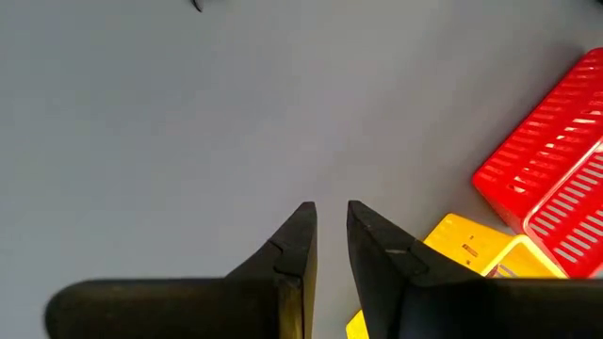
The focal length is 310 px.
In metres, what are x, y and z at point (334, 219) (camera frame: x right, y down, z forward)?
(0.022, 0.034, 0.207)

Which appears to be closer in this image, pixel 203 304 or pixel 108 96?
pixel 203 304

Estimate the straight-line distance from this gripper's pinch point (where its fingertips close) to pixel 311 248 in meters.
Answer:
0.035

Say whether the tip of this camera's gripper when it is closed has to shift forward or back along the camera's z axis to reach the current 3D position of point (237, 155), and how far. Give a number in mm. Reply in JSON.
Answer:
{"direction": "forward", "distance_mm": 63}

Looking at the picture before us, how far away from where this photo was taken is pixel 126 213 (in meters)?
0.165

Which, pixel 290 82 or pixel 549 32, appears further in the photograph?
pixel 549 32

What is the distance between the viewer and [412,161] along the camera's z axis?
20.9cm

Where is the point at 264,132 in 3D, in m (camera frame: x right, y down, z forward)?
(-0.021, -0.021, 0.172)

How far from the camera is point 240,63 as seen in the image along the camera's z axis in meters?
0.156

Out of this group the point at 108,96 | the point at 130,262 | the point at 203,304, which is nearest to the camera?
the point at 203,304

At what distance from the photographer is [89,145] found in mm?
149

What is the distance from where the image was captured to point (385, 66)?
7.06 inches

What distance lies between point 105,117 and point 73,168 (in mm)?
31

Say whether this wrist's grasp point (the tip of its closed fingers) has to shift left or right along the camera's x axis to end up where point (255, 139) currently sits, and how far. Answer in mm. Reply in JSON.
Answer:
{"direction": "left", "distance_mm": 36}

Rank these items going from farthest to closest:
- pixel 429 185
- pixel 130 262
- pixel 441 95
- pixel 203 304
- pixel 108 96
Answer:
pixel 429 185
pixel 441 95
pixel 130 262
pixel 108 96
pixel 203 304

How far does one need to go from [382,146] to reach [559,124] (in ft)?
0.380

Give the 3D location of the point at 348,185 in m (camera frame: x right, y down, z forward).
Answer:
(0.031, 0.010, 0.201)

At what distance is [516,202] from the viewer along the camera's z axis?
0.186 m

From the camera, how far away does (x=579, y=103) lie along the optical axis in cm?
19.5

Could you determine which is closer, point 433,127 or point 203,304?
point 203,304

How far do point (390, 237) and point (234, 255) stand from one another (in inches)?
5.51

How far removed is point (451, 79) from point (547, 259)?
13.1 centimetres

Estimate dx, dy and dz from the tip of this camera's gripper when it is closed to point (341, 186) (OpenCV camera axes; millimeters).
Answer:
(16, -7, 91)

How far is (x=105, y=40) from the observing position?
136mm

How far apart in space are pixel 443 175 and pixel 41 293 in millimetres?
260

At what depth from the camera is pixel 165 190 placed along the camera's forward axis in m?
0.167

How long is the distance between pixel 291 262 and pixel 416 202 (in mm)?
181
